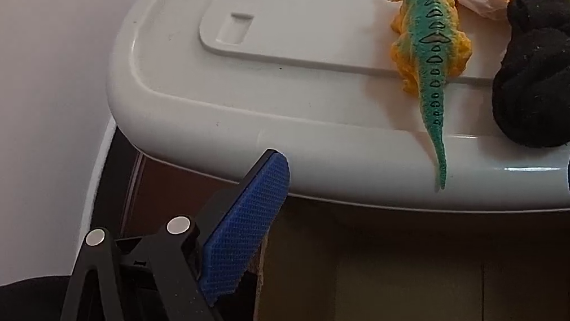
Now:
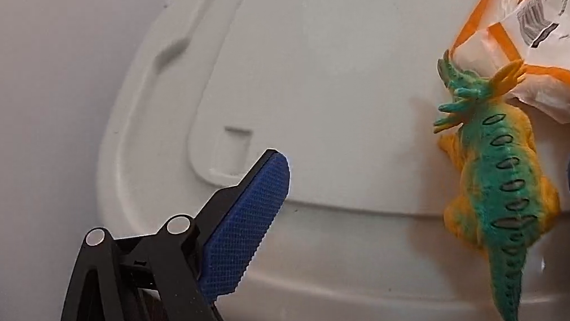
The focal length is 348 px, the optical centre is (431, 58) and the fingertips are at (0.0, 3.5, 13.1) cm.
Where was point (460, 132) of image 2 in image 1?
[404, 1]
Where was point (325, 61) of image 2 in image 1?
out of view
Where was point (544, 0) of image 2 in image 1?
out of view
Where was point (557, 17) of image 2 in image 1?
out of view
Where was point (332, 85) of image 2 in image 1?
out of view
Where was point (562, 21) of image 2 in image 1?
out of view
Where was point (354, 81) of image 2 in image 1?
out of view
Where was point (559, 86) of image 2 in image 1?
out of view
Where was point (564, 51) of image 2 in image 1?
out of view
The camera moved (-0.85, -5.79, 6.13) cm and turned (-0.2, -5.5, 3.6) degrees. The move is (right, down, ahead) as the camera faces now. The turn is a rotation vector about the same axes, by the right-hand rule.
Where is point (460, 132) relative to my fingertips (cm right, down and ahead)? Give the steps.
In image 1: (404, 1)
Lens distortion: small
Without the rotation = (404, 1) rotated by (0.2, 5.5, -3.6) degrees = (434, 1)
Shift in y = 1 - 132 = -131 px
Pixels from centre = 1 - 58 = -57 px
Depth = (focal length · move down - pixels from centre · move ahead) / shift = (348 · (-5.79) - (-57) · 6.13) / (-131) = (-2014.92 - (-349.41)) / (-131) = -1665.51 / (-131) = 12.7 cm
Right of the camera = (x - centre x) · depth / focal length = (460 - 431) · 12.7 / 348 = 1.1 cm
Down from the camera = (y - centre y) · depth / focal length = (132 - 58) · 12.7 / 348 = 2.7 cm
From the fingertips = (right, down, depth) - fingertips = (1.1, 2.7, 12.7) - (0.0, 3.5, 13.1) = (1.1, -0.8, -0.4) cm
Between the fingers? yes
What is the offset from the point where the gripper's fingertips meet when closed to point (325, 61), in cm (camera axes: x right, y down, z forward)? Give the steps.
In image 1: out of view, so can't triangulate
Estimated depth ≈ 18.0 cm
Right of the camera ≈ -5.7 cm
Down from the camera ≈ 0.2 cm
From the fingertips = (right, down, depth) - fingertips = (-5.7, 0.2, 18.0) - (0.0, 3.5, 13.1) = (-5.7, -3.3, 4.9) cm
Between the fingers? no
